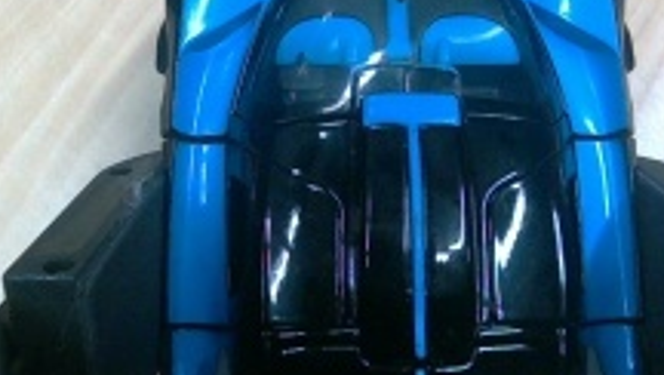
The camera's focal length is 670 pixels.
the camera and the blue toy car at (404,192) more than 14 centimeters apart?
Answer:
no
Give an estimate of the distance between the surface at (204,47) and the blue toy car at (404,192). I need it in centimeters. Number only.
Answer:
3.3
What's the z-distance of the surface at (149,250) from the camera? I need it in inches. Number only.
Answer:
3.2
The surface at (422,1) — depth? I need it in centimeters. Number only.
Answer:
8.9
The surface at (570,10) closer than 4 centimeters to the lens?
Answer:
no
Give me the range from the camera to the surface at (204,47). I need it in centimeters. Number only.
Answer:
8.8
